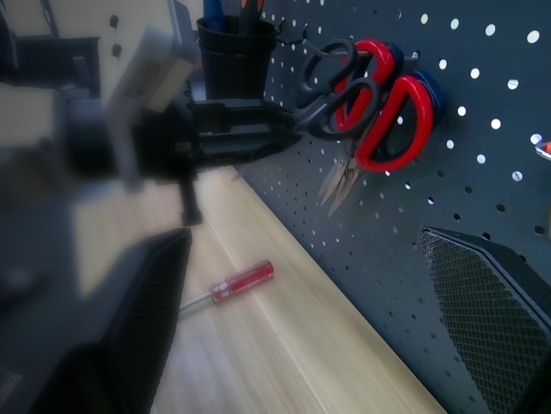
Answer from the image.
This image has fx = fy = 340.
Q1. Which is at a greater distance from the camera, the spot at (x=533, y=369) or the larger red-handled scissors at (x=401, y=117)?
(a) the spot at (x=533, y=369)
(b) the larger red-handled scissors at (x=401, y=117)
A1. (b)

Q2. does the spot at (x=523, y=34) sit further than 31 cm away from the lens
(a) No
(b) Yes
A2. (a)

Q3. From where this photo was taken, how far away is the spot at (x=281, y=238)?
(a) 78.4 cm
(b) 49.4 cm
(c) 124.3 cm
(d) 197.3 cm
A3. (b)

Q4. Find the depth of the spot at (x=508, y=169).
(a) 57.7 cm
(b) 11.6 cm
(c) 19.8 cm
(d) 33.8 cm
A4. (c)

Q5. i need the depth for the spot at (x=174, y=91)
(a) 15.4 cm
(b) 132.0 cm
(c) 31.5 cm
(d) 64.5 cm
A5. (a)

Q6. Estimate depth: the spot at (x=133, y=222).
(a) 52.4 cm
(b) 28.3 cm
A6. (a)

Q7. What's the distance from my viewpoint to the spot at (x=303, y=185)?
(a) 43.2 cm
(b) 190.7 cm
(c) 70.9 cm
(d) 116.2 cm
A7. (a)

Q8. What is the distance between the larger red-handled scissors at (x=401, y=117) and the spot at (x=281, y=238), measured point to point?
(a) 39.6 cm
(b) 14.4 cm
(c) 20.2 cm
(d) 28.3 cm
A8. (d)

